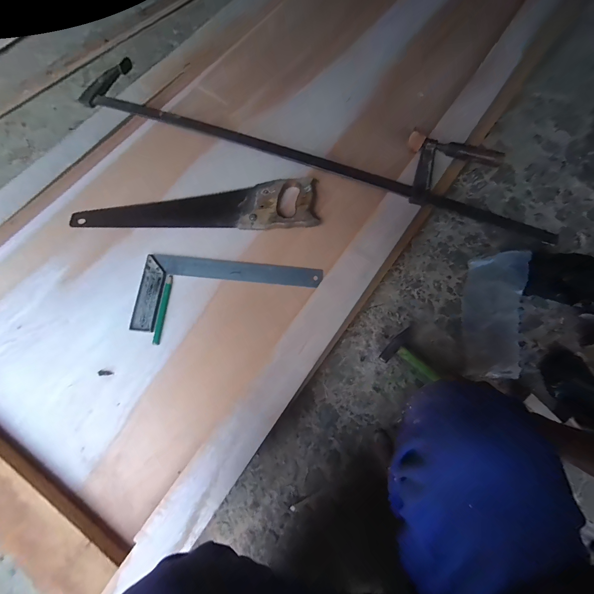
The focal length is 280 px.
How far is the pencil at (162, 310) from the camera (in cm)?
54.1
